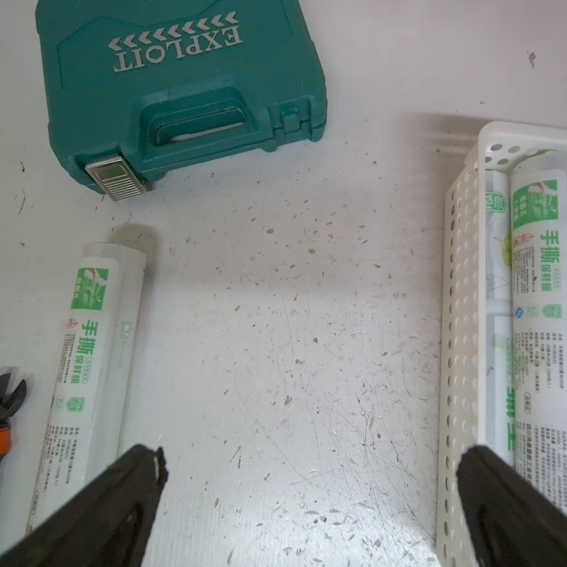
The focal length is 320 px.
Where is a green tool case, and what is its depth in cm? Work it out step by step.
Position in the image: (177, 83)
Edge pixels: (47, 103), (322, 71)
Size in pixels = √((322 − 47)² + (103 − 71)²) = 277 px
True size ≈ 23.9 cm
Depth = focal length × true size ÷ size in pixels = 320 × 23.9 ÷ 277 = 27.6 cm
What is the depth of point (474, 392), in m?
0.222
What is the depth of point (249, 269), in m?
0.303
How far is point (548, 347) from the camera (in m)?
0.219
